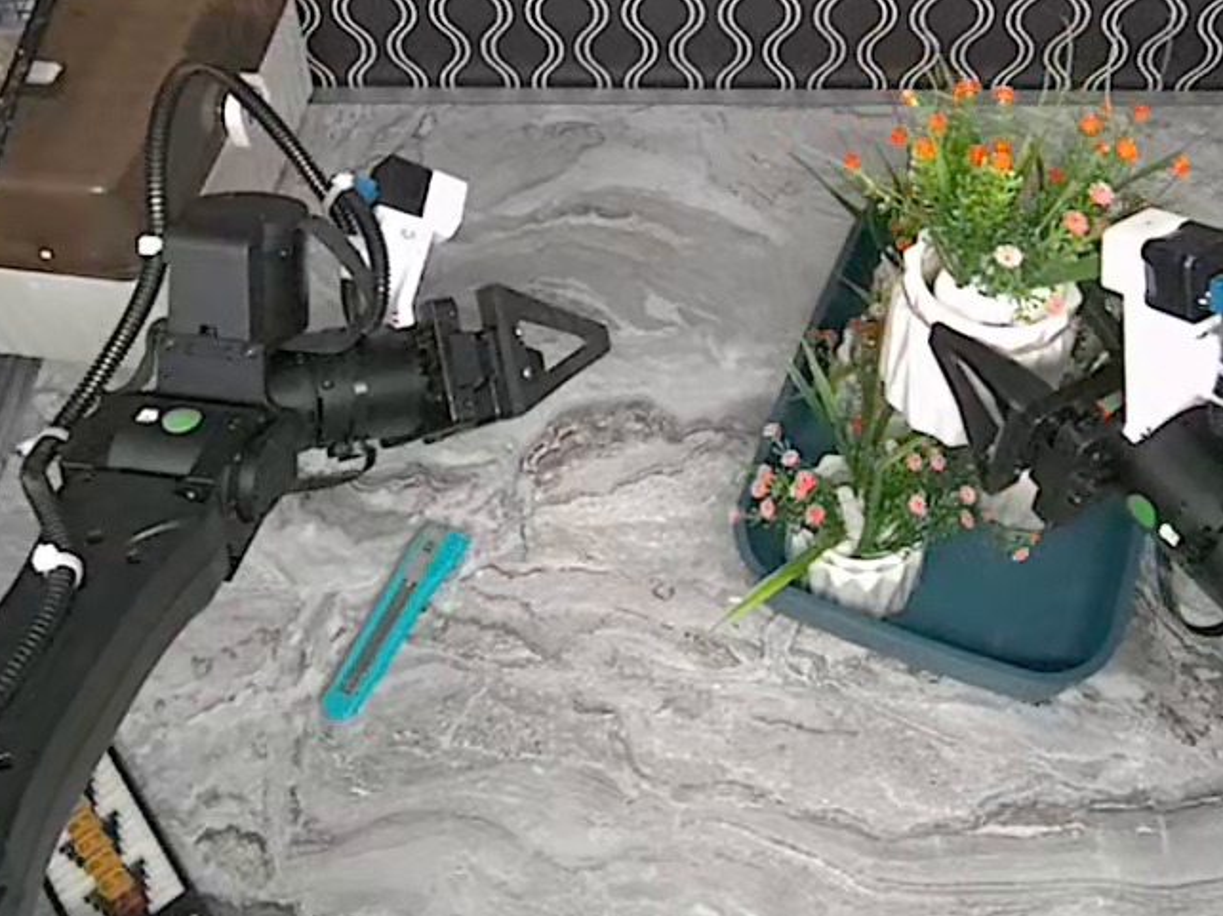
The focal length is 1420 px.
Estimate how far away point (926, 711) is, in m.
0.90
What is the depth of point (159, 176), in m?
0.62
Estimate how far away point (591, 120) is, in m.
1.21
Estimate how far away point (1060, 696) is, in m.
0.89
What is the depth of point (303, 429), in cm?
67.6
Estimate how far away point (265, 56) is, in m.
1.07
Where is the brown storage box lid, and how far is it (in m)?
(100, 157), 0.926 m
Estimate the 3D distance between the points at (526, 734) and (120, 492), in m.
0.40
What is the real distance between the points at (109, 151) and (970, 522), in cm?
59.2
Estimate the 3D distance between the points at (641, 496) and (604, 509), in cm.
2.7
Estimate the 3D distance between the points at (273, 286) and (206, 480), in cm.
10.7
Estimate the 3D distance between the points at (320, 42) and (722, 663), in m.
0.64
